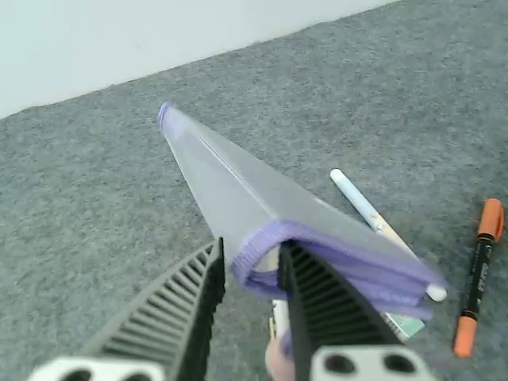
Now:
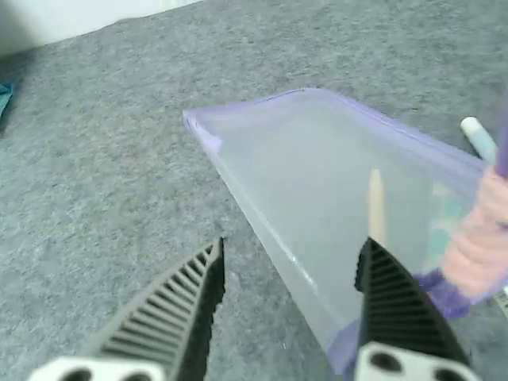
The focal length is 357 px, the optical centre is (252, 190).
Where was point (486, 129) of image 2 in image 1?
[349, 178]
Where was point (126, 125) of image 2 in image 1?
[37, 207]
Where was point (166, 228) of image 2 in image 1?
[85, 300]
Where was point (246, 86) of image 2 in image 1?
[154, 160]
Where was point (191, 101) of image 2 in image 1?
[103, 178]
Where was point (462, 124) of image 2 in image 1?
[331, 174]
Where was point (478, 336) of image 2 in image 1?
hidden
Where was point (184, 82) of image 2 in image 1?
[94, 161]
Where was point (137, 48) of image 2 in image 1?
[45, 133]
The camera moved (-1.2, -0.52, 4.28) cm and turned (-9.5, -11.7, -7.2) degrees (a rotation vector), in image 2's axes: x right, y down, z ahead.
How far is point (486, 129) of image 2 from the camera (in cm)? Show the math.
Same point in image 1: (349, 178)
Lens distortion: small
Without the rotation = (349, 178) rotated by (9.5, 11.7, 7.2) degrees = (440, 133)
Shift in x = 440 - 486 = -46 px
Pixels from centre = 440 - 252 = 188 px
Depth = (focal length * move right - pixels from centre * move ahead) / shift = (357 * (-1.2) - 188 * 4.28) / (-46) = (-428.4 - 804.64) / (-46) = -1233.04 / (-46) = 26.8 cm
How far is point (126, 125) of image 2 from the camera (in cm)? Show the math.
Same point in image 1: (37, 207)
Lens distortion: small
Without the rotation = (37, 207) rotated by (9.5, 11.7, 7.2) degrees = (128, 128)
Shift in y = 128 - 125 = 3 px, too small to triangulate
Depth by eye ≈ 34.0 cm
